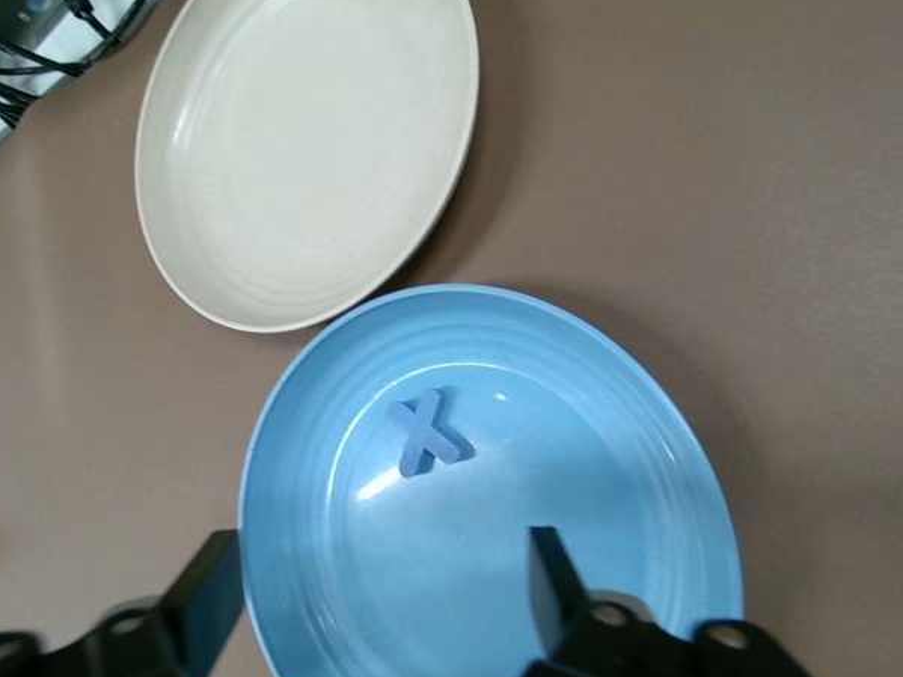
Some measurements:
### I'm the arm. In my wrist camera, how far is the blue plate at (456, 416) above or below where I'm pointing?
In the tool frame, the up-or-down offset from the tool line to the blue plate is 1.7 centimeters up.

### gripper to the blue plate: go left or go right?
The side of the gripper that the blue plate is on is the right.

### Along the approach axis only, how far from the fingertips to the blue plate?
The remaining forward travel before the fingers are even with the blue plate is 7.5 centimeters.

